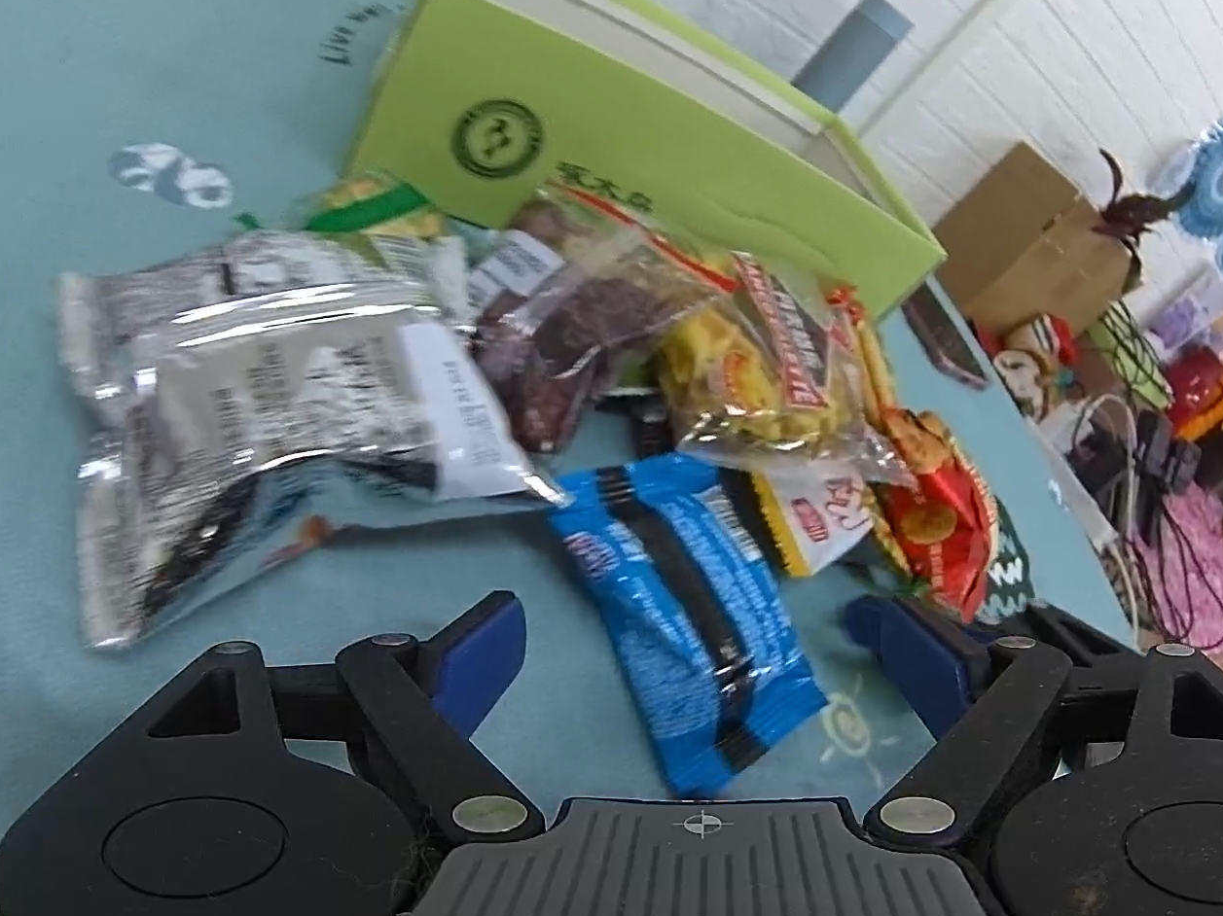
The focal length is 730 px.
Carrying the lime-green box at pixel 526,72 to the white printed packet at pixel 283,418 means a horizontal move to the left in the frame.
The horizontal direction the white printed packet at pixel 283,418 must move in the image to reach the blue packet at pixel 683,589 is right.
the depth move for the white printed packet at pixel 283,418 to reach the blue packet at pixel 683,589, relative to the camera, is farther
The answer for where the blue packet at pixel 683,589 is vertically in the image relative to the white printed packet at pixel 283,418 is down.
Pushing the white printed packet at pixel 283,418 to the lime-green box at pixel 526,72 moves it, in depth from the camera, farther
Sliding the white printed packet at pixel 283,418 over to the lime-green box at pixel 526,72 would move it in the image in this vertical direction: up.
